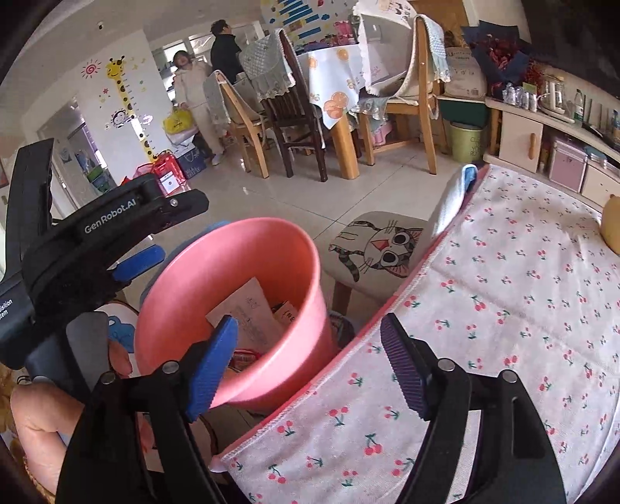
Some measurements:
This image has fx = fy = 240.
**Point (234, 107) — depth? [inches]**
~52.4 in

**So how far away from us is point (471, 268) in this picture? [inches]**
~8.1 in

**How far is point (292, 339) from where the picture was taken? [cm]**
~16.3 cm

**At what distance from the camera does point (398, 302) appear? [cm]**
~20.8 cm

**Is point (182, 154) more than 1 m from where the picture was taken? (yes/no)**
yes

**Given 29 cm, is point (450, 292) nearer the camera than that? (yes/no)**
yes

